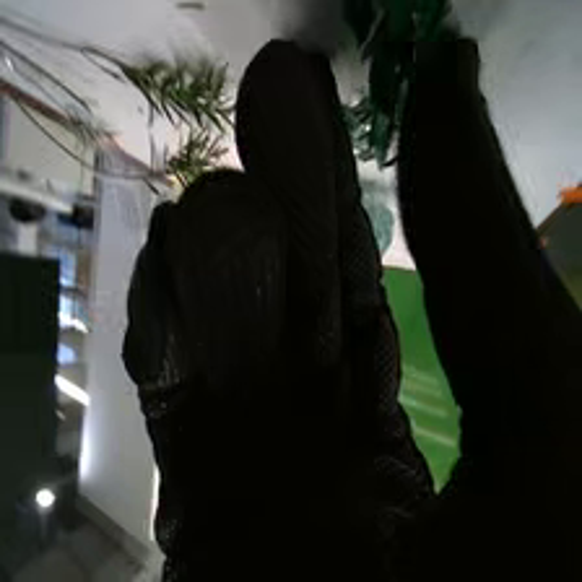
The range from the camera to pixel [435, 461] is 1233 mm.
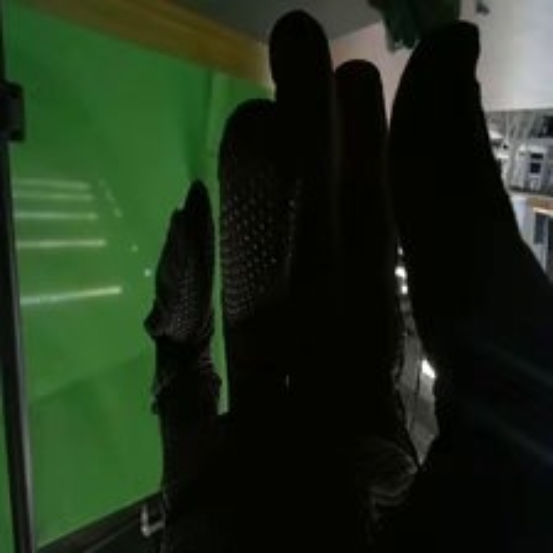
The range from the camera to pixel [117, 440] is 1234 mm.
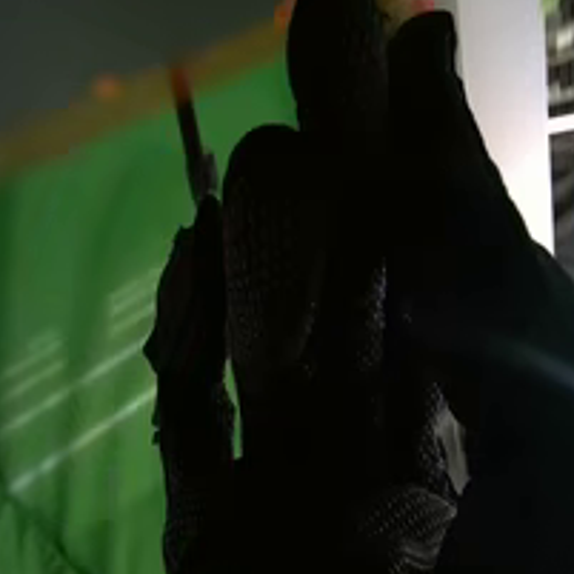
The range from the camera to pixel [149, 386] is 1269 mm.
